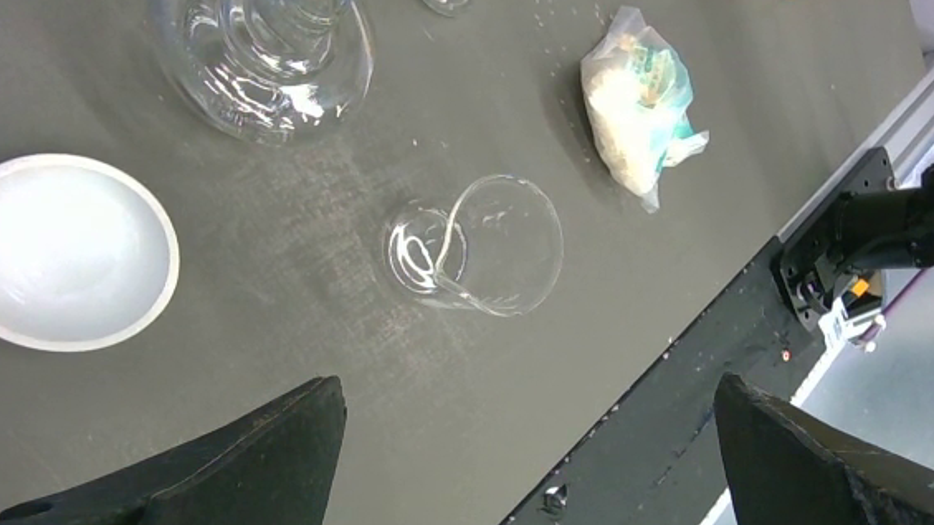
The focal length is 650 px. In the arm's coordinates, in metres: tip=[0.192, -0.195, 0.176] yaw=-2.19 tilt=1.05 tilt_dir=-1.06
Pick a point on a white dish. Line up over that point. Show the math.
White dish: pixel (81, 251)
Where the gripper would land: (309, 362)
Offset right in the picture ≈ -0.085 m
Offset up in the picture ≈ 0.041 m
Picture right, in the arm's axes = (cos(yaw), sin(yaw)) = (cos(-2.19), sin(-2.19)) = (-0.580, -0.814)
Picture up, in the arm's axes = (-sin(yaw), cos(yaw)) = (0.814, -0.580)
Move = offset right × picture right + offset up × picture up = -0.085 × (-0.580, -0.814) + 0.041 × (0.814, -0.580) = (0.083, 0.045) m
Goal = tip + move = (0.192, -0.195) + (0.083, 0.045) = (0.275, -0.150) m
Distance to move = √(0.083² + 0.045²) = 0.094 m
Lined up to begin with (within 0.02 m)? 0.094 ≥ 0.02, so no
